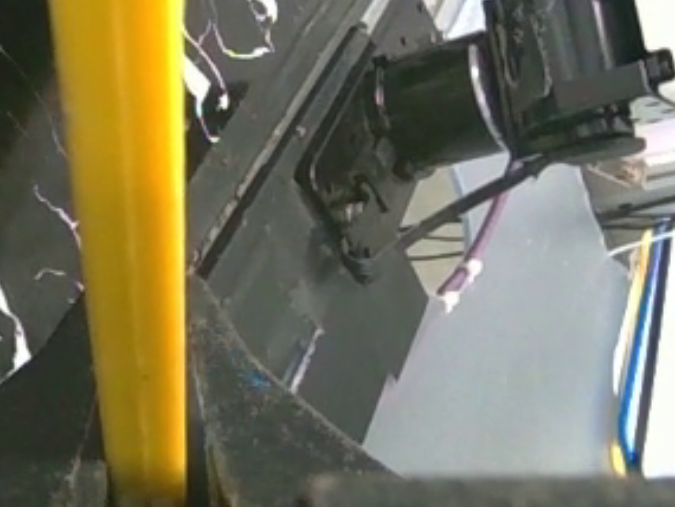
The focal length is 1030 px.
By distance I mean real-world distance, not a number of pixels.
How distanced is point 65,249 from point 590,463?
19.34 inches

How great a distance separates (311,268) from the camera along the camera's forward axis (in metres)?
0.469

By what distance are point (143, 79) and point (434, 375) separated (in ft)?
1.677

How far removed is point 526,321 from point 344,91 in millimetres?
233

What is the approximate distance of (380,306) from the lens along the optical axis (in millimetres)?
514

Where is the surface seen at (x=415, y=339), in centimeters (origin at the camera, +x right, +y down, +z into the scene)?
(3.8, 4.3, 54.2)

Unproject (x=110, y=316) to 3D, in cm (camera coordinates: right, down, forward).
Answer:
(-1.5, 0.4, 6.5)

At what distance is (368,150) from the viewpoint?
52.0 centimetres

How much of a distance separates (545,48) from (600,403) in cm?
36.7

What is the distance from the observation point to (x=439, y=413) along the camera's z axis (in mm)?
550

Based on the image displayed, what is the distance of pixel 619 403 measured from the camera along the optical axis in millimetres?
794

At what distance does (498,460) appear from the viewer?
0.605 m

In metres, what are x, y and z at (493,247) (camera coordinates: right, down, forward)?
(0.093, -0.005, 0.654)

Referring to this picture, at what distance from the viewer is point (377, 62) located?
54.2cm

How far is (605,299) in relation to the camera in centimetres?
82.9

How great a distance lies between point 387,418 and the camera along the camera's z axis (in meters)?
0.501
